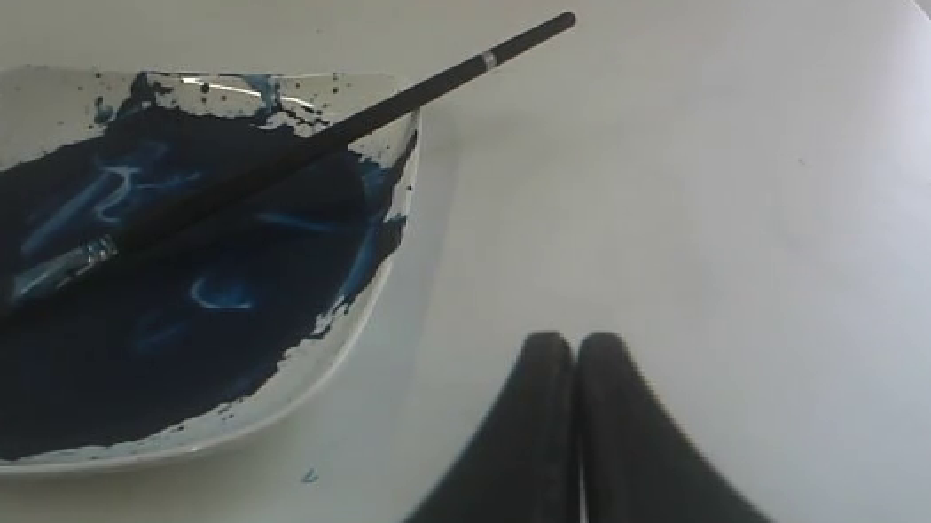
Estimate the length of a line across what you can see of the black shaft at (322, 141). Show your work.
Physical size: about 25.0 cm
Opposite edges: (115, 245), (574, 16)
Size in pixels = sqrt((574 - 115)^2 + (245 - 16)^2) = 513 px
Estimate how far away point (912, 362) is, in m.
0.328
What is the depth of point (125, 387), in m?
0.313
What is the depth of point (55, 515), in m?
0.280
